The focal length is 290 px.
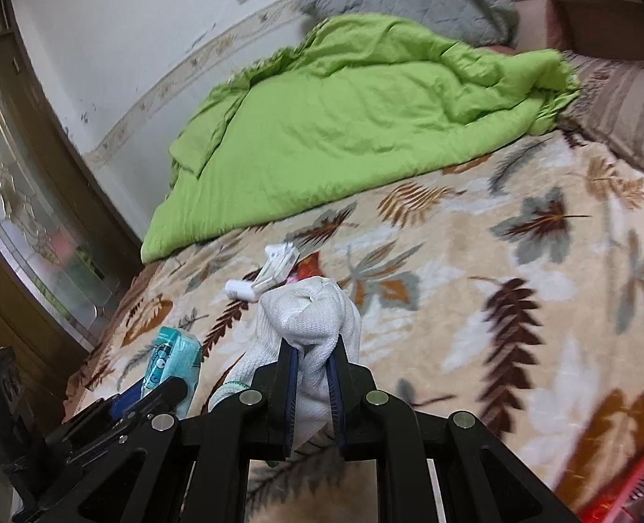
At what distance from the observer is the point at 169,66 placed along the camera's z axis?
0.780m

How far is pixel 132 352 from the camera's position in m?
0.462

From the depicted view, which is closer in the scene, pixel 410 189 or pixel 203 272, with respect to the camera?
pixel 410 189

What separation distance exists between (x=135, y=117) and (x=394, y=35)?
3.374ft

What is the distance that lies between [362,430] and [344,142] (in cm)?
62.3

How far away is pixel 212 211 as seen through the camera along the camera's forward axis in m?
0.670

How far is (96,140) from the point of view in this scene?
0.933m

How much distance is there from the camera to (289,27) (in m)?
0.714

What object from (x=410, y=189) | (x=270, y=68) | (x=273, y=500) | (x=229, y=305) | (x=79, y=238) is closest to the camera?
(x=273, y=500)

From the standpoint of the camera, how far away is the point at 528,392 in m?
0.161

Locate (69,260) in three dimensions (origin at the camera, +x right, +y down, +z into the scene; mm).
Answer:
(-997, -11, 799)

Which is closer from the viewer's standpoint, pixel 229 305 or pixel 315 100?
pixel 229 305

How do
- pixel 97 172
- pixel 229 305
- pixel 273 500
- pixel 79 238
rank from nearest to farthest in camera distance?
1. pixel 273 500
2. pixel 229 305
3. pixel 79 238
4. pixel 97 172

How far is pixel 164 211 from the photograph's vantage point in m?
0.750

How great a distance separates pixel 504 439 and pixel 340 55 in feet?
2.815

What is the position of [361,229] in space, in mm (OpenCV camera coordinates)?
(63, -53, 458)

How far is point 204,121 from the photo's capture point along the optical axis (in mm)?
708

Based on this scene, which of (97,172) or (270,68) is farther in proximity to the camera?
(97,172)

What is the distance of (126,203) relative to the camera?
1.107m

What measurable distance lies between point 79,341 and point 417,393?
114.5cm

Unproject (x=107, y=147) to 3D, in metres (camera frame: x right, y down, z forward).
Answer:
(-0.979, -0.536, 0.961)

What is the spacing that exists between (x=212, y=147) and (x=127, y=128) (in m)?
0.648

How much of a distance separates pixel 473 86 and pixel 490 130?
0.130m
